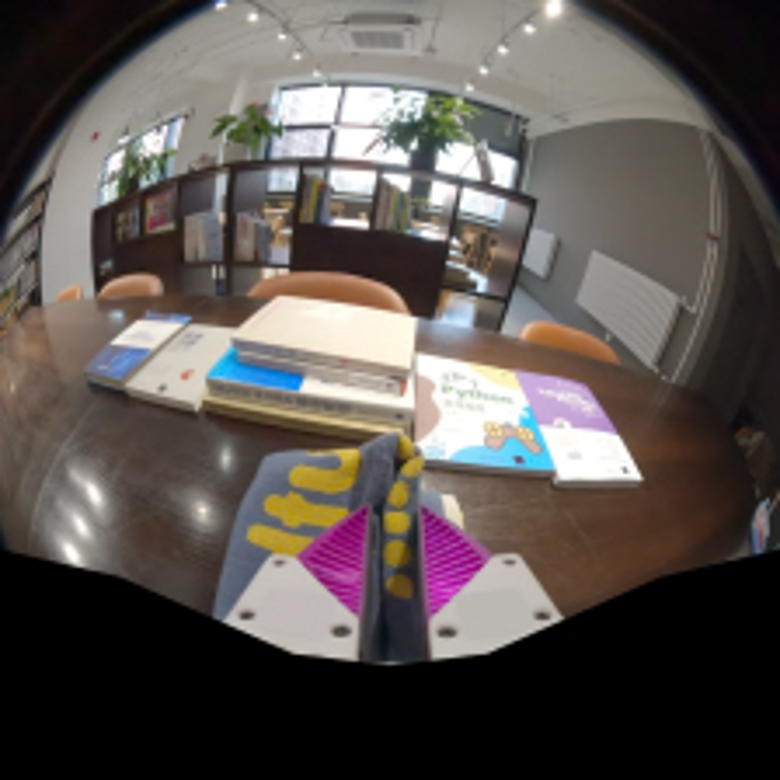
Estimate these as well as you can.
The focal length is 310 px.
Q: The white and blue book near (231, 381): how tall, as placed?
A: It's 5.2 cm tall.
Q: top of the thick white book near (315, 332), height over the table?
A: It reaches 8.9 cm.
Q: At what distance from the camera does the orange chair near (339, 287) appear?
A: Approximately 72.3 cm.
